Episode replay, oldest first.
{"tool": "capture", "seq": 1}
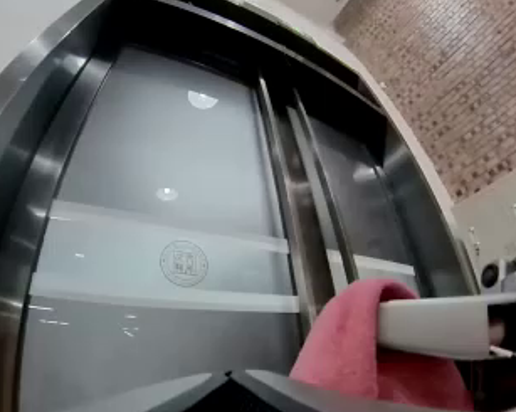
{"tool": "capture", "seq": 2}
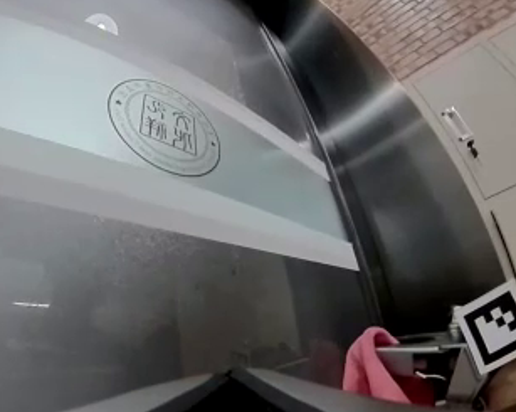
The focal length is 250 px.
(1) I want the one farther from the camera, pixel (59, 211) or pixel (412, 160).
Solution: pixel (412, 160)
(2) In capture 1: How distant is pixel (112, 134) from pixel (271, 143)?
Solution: 63.0cm
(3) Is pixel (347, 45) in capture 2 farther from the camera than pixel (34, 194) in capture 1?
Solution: yes
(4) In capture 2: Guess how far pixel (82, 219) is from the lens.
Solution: 13.0cm
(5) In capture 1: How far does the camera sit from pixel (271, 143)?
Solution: 109.2cm
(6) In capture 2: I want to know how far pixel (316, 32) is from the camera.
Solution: 81.4cm
